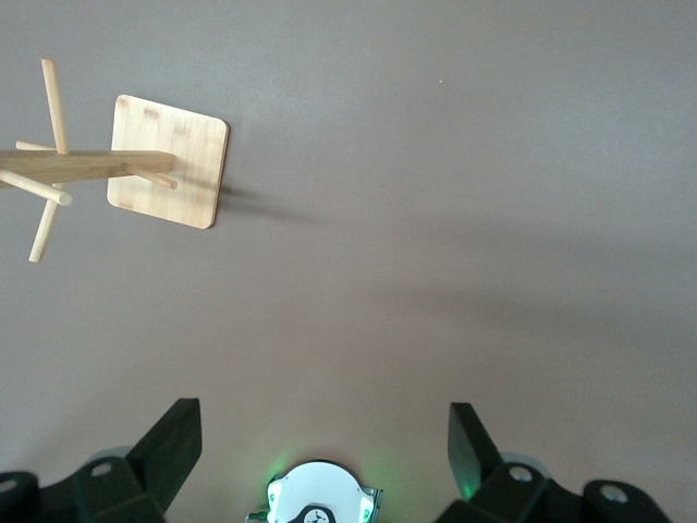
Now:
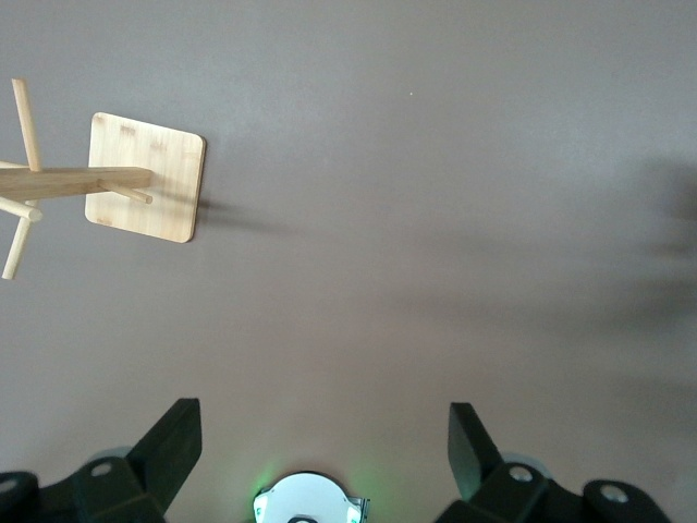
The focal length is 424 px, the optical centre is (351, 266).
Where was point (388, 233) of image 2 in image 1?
[411, 225]
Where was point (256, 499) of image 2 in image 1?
[270, 485]
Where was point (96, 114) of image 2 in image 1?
[120, 97]
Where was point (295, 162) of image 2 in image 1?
[319, 150]
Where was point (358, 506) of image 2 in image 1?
[371, 496]
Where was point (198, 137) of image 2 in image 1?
[222, 122]
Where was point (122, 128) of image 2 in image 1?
[146, 110]
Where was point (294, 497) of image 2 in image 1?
[308, 485]
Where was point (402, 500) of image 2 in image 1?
[415, 492]
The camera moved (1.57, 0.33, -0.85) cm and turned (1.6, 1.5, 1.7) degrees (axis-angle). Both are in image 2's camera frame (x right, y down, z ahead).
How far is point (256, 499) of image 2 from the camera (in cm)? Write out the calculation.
Same point in image 1: (270, 485)
Lens distortion: small
Without the rotation = (270, 485) rotated by (-1.6, -1.5, -1.7) degrees = (264, 504)
Disparity in x = 264 − 256 = 8 px, too small to triangulate
Depth by eye ≈ 73.3 cm
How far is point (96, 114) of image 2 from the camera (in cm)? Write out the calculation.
Same point in image 1: (120, 97)
Lens distortion: small
Without the rotation = (120, 97) rotated by (-1.6, -1.5, -1.7) degrees = (103, 115)
Disparity in x = 103 − 96 = 7 px, too small to triangulate
Depth by eye ≈ 59.5 cm
